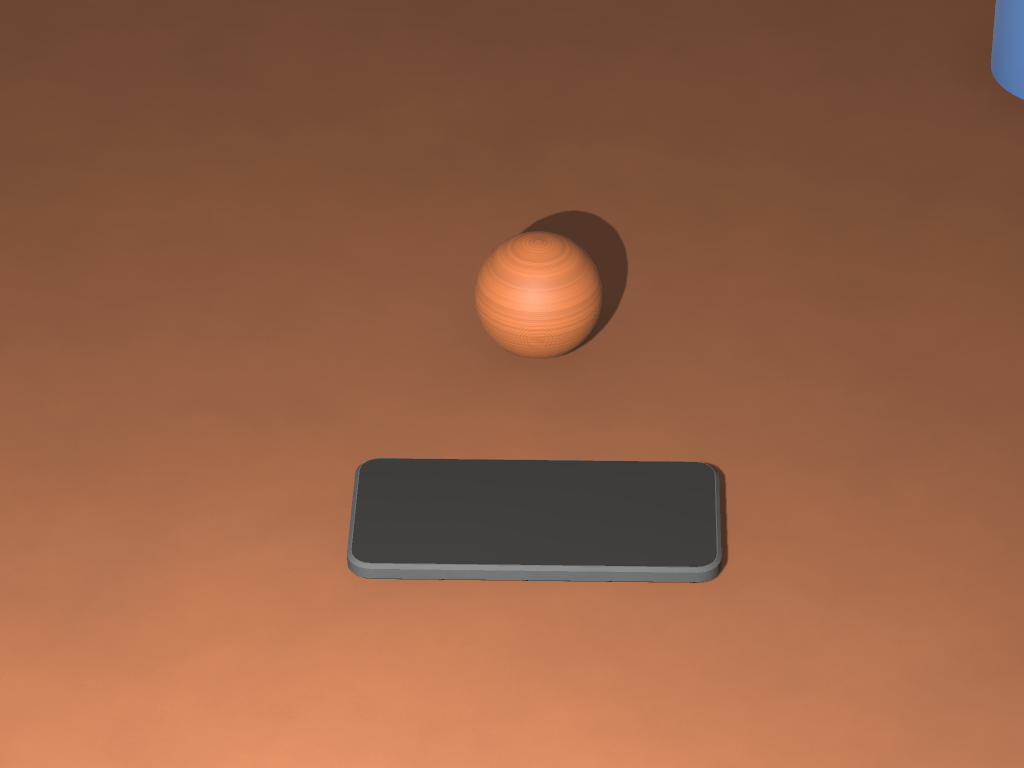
the ball at column 538, row 295 depth value: 1.58 m
pixel column 510, row 516 depth value: 1.51 m
the phone at column 535, row 520 depth value: 1.51 m
pixel column 536, row 574 depth value: 1.49 m
